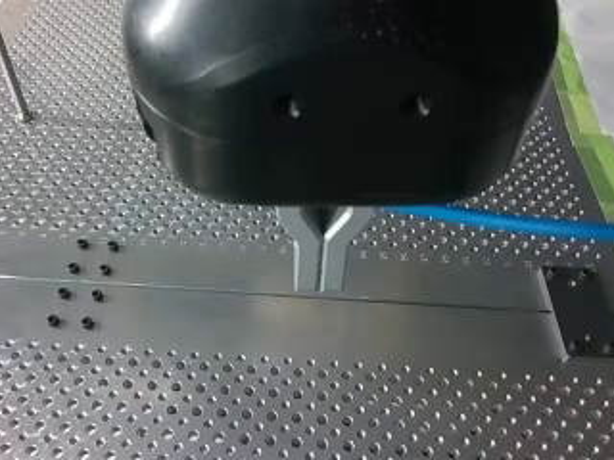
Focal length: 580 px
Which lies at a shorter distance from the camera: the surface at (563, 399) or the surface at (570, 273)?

The surface at (563, 399)

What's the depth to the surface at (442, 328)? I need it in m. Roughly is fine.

0.53 m

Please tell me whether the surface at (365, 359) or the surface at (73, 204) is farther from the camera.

The surface at (73, 204)

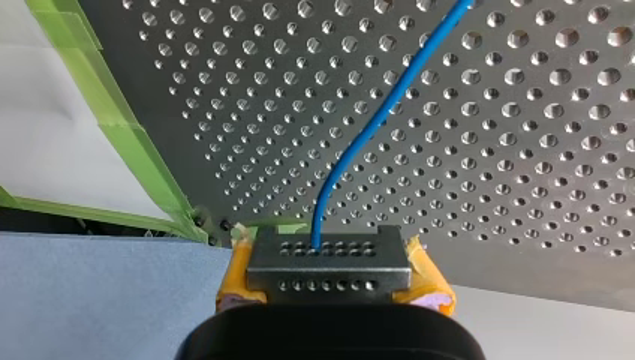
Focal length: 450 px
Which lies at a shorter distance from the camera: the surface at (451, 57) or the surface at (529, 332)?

The surface at (451, 57)

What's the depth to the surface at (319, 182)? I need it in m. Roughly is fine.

0.33 m

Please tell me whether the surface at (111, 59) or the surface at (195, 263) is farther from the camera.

The surface at (195, 263)

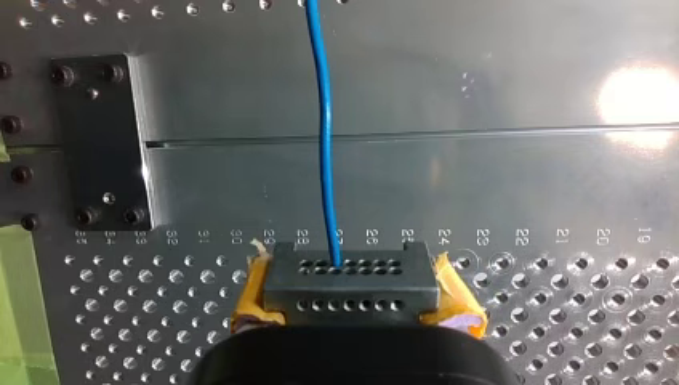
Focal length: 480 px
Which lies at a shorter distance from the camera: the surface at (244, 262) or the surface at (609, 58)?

The surface at (609, 58)

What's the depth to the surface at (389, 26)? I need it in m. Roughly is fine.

0.24 m

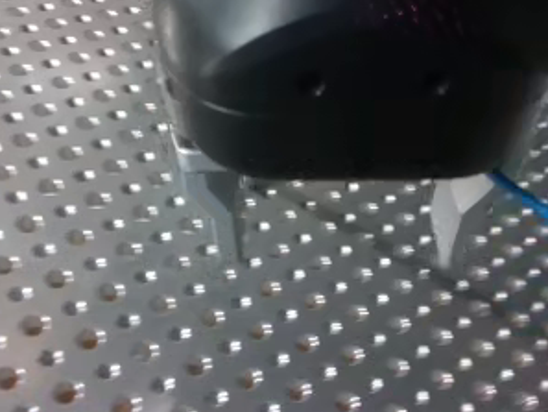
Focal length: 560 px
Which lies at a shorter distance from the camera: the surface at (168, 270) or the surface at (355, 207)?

The surface at (168, 270)

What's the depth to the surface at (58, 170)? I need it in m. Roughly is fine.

0.25 m

